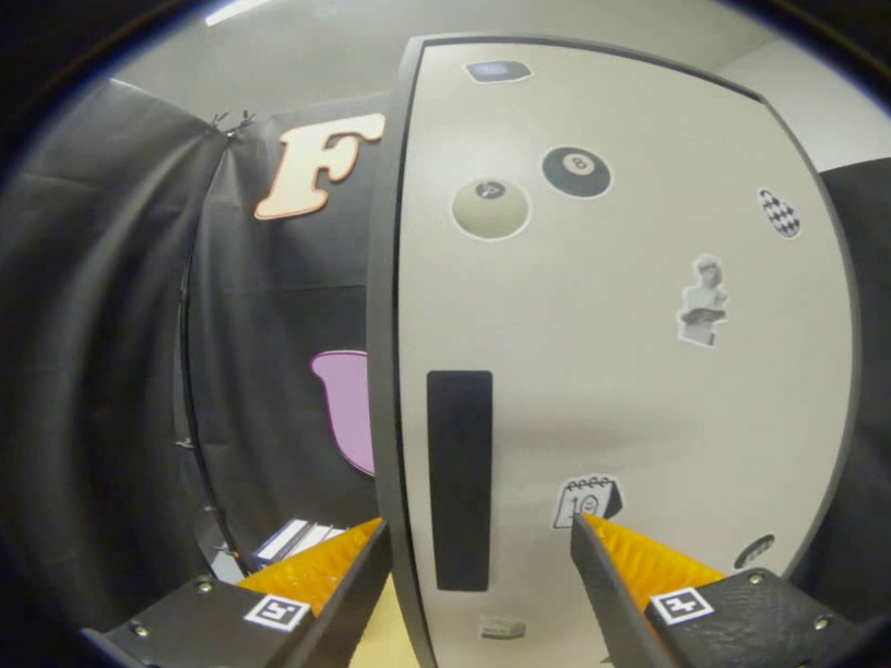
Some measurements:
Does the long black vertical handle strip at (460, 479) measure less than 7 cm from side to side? yes
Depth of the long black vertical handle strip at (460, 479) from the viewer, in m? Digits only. 0.199
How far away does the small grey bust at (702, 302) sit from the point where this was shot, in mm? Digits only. 187
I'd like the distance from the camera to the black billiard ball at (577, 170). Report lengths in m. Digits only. 0.178
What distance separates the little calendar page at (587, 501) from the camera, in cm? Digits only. 20.1
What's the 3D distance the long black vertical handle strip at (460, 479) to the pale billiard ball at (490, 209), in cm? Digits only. 18.0
